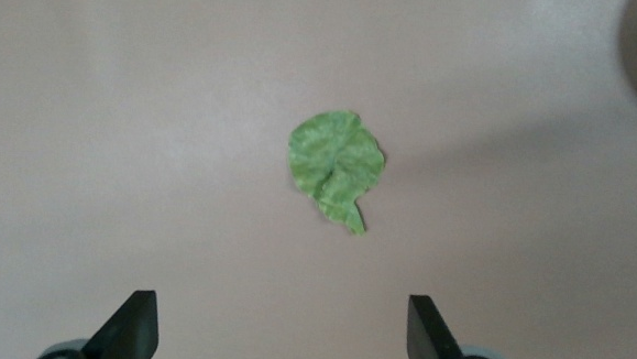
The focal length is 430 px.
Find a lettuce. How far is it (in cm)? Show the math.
Pixel: (335, 166)
Endpoints: (309, 195), (378, 143)
Size in the image = √((378 - 309)² + (195 - 143)²) = 86 px
True size ≈ 10.1 cm
Depth = focal length × true size / size in the image = 430 × 10.1 / 86 = 50.5 cm
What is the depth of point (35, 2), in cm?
53.3
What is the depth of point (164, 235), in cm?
54.3
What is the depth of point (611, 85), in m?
0.468
